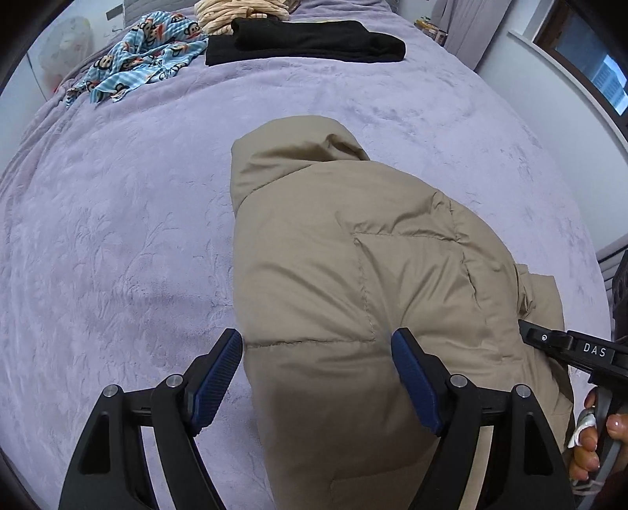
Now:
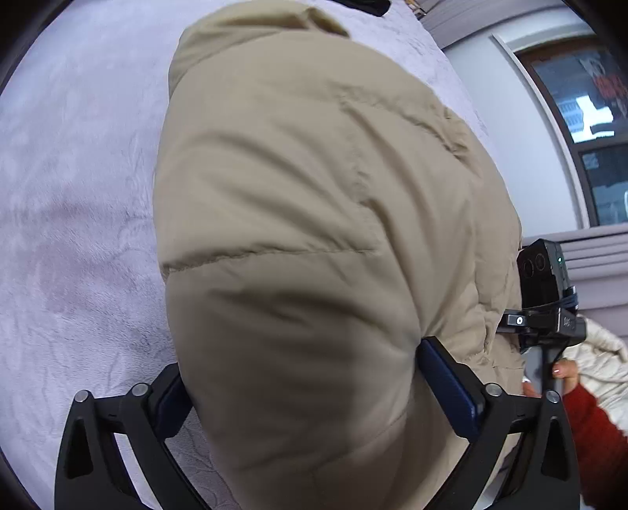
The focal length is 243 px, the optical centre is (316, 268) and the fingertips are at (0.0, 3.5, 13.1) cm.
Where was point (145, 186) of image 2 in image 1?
[224, 282]
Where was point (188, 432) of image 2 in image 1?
[251, 458]
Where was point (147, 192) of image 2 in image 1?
[226, 286]
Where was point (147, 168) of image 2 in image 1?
[223, 268]
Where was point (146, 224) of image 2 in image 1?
[227, 309]
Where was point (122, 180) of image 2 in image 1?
[205, 278]
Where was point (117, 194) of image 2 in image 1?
[202, 288]
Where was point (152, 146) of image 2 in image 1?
[224, 252]
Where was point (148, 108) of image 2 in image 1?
[216, 220]
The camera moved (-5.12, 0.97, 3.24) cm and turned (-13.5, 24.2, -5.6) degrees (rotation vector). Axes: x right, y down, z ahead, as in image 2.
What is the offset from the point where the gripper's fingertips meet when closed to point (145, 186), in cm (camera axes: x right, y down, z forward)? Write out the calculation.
Match in image 1: (224, 282)
Lens distortion: too large to triangulate
Depth: about 12.3 cm
Right of the camera: about -11.1 cm
Down from the camera: about -5.4 cm
From the fingertips = (right, down, depth) - fingertips = (-11.1, -5.4, 12.3) - (0.0, 3.5, 13.1) = (-11.1, -8.9, -0.8) cm
Is that point where the fingertips would close? no
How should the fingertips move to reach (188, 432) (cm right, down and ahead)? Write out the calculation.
Match in image 1: (251, 458)
Lens distortion: too large to triangulate
Depth: about 11.5 cm
Right of the camera: about -8.3 cm
Down from the camera: about 10.6 cm
From the fingertips = (right, down, depth) - fingertips = (-8.3, 10.6, 11.5) - (0.0, 3.5, 13.1) = (-8.3, 7.1, -1.6) cm
Is that point where the fingertips would close? no
